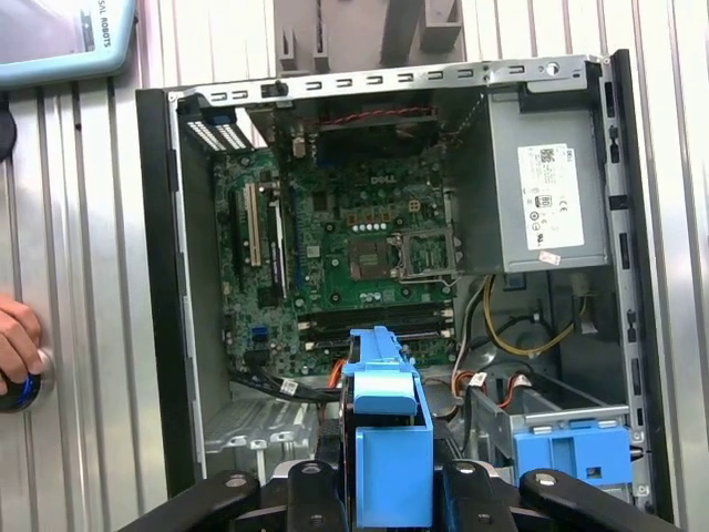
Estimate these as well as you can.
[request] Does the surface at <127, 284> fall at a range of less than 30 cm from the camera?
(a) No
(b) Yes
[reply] a
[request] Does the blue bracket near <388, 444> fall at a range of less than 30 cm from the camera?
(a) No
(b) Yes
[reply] b
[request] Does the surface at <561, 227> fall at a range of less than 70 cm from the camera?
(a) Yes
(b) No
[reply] a
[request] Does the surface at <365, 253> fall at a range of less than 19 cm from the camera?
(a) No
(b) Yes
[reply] a
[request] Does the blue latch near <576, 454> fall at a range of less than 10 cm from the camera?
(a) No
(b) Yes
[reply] a
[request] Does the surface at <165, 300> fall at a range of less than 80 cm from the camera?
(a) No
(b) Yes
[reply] b
